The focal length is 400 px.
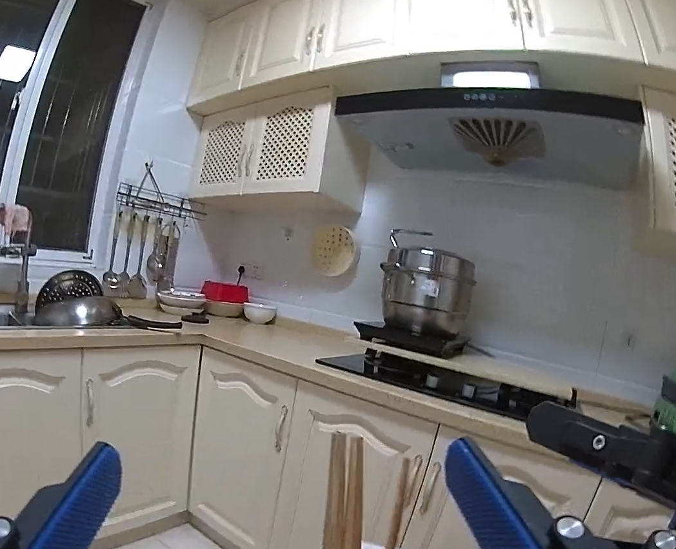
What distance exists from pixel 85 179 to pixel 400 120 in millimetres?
1272

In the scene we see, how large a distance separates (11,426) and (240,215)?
150.5 centimetres

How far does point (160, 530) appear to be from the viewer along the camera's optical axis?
111.7 cm

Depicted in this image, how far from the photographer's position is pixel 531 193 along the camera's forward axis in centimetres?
129.9

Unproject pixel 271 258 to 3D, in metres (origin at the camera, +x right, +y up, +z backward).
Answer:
(-0.314, 0.077, -1.870)

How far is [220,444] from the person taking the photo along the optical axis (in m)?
1.159

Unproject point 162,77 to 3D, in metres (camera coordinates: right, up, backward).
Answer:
(-0.771, 0.959, -1.568)

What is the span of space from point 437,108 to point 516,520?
1077 mm

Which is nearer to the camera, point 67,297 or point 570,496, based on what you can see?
point 570,496

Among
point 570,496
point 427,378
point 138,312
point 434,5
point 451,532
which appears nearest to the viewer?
point 570,496

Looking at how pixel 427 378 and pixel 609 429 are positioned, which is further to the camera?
pixel 427 378

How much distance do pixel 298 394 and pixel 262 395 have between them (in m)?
0.132

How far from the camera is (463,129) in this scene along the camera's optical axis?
1137 mm

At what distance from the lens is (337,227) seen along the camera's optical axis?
5.424 feet

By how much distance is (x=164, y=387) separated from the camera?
1.124m

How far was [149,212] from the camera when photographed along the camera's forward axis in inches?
63.43

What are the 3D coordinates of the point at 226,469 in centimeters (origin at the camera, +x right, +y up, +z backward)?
(-35.4, -63.0, -114.0)

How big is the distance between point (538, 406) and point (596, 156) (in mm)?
1152

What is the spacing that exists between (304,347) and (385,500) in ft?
1.954

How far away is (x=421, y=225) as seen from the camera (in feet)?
4.946

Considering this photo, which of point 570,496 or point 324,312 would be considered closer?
point 570,496

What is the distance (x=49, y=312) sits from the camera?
0.972 metres

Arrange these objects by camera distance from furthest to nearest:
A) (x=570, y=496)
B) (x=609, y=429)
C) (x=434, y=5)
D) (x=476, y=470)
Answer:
(x=434, y=5)
(x=570, y=496)
(x=609, y=429)
(x=476, y=470)
